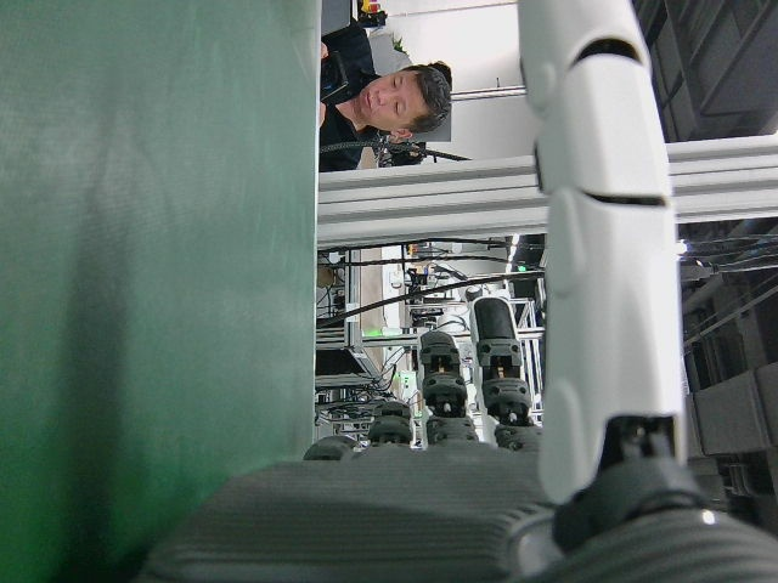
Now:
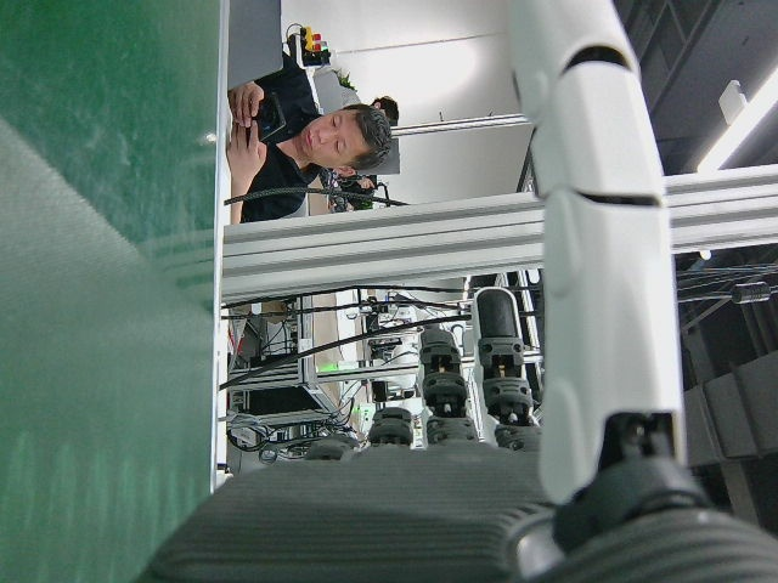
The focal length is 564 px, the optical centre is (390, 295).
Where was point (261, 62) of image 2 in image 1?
[330, 17]
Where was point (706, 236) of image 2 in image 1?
out of view
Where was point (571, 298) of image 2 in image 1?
on the gripper
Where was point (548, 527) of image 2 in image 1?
on the gripper
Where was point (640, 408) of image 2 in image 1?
on the gripper
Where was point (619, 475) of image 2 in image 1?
on the gripper
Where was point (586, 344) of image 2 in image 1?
on the gripper
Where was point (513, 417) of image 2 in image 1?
on the gripper
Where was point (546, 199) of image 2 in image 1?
on the gripper
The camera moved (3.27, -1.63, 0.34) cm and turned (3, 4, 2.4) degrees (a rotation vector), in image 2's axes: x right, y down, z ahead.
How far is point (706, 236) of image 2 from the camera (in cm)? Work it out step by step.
Match in image 1: out of view, so can't triangulate
Estimated depth ≈ 46.6 cm
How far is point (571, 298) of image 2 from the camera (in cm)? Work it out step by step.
Match in image 1: it moves with the camera, so can't triangulate
Estimated depth ≈ 7.1 cm
